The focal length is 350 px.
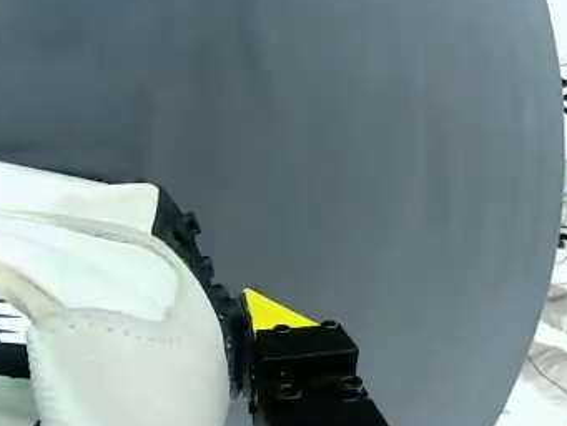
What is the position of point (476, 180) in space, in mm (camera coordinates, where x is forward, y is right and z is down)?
(432, 269, -33)

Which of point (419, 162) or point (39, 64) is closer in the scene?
point (39, 64)

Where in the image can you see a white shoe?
[17,333]

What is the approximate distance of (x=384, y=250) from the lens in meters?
0.407

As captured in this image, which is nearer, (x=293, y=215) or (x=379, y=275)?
(x=293, y=215)

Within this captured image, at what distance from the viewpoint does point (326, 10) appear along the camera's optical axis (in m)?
0.369

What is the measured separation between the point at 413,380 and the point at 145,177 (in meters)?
0.445

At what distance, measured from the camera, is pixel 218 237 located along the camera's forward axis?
1.190 ft

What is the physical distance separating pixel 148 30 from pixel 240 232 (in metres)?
0.243

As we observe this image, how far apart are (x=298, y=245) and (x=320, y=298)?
6.9 cm

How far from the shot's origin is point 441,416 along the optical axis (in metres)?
0.467

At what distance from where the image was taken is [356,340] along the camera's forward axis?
41.2cm

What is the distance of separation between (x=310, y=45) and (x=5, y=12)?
0.387 meters

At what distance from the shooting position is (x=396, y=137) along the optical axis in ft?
1.308

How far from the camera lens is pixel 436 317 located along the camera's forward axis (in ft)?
1.431

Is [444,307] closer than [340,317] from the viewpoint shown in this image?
No

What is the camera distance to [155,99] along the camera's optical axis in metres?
0.335

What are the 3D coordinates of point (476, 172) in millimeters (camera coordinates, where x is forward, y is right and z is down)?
(431, 269, -44)
